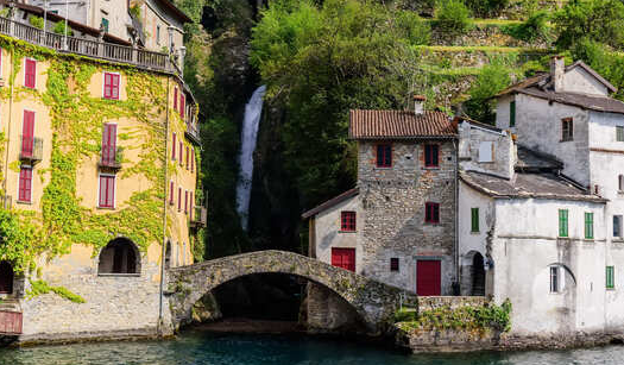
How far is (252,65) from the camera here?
60.0m

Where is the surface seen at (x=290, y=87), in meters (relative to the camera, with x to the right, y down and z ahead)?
(-1.44, -6.56, 48.37)

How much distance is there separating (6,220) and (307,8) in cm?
3277

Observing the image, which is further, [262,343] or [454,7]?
[454,7]

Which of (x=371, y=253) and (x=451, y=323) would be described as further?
(x=371, y=253)

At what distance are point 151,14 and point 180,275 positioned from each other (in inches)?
1085

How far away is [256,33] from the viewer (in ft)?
190

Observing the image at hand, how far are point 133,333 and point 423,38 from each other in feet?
119

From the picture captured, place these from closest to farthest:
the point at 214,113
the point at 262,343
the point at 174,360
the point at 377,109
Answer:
the point at 174,360
the point at 262,343
the point at 377,109
the point at 214,113

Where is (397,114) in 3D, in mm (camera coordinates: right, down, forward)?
(4939, -3881, 39622)

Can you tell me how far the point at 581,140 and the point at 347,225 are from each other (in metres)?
13.6

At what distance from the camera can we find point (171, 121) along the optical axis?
125 ft

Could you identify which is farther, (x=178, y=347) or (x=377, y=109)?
(x=377, y=109)

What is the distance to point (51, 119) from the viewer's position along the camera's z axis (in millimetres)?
34606

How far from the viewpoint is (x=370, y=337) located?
35.0m

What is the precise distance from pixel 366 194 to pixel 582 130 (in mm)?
12287

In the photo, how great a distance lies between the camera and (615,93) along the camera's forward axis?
148 ft

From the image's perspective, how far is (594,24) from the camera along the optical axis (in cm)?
5823

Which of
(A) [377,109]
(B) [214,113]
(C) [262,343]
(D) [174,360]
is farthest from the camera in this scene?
(B) [214,113]

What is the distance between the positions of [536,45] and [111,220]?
139ft

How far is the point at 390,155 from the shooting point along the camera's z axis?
123ft

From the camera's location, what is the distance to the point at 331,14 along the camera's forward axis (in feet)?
177

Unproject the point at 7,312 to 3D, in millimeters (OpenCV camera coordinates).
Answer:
(-13767, 5906, 31959)
